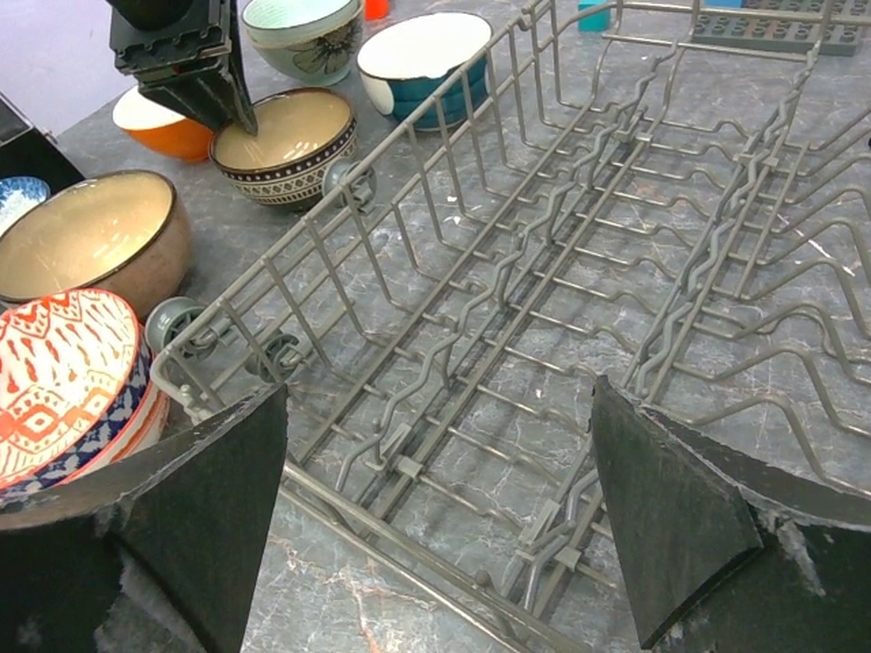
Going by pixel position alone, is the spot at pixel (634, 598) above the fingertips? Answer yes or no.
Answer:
no
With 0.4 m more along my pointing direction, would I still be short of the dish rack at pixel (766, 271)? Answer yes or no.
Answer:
no
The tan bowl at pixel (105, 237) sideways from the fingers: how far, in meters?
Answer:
left: 0.25
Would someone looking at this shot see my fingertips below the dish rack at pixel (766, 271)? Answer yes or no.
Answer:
yes
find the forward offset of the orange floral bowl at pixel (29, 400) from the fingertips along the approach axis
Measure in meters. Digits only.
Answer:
0.09
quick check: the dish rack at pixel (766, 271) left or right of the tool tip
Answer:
right
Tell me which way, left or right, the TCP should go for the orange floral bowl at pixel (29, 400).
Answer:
left
